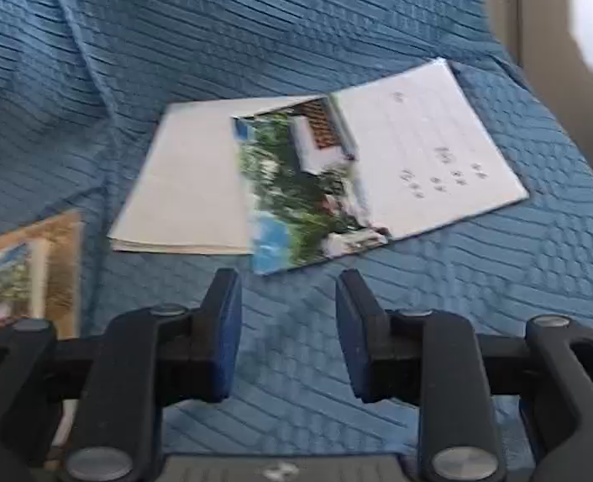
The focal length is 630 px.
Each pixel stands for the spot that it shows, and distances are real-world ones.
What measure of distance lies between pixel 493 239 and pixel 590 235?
6.2 cm

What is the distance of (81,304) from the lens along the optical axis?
421 mm

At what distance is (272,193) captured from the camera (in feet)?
1.449

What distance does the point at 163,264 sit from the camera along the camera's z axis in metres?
0.429

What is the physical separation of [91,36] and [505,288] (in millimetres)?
351

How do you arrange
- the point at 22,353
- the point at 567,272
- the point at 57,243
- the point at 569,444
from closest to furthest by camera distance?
the point at 569,444, the point at 22,353, the point at 567,272, the point at 57,243

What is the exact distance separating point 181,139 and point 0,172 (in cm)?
19.1

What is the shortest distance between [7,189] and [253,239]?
0.839 feet

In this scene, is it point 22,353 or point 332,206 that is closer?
point 22,353

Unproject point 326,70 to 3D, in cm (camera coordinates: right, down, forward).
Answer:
(2.4, -13.8, 49.3)

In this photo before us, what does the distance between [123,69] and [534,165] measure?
1.062 feet

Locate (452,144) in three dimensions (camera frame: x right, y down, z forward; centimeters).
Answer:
(11.0, -6.7, 42.8)

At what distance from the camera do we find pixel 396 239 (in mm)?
389

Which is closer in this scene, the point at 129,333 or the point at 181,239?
the point at 129,333

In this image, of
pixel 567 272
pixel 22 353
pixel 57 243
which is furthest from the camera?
pixel 57 243

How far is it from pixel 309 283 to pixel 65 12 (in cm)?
27.4

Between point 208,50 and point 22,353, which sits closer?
point 22,353

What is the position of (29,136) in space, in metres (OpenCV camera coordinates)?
(-0.257, -0.095, 0.557)

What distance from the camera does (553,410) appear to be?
75mm

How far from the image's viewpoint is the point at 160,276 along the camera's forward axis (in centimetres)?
42.3

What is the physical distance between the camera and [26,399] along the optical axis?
7.5 cm

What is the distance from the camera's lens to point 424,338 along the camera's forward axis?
3.62 inches

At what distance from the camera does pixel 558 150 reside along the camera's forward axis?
40.5 cm
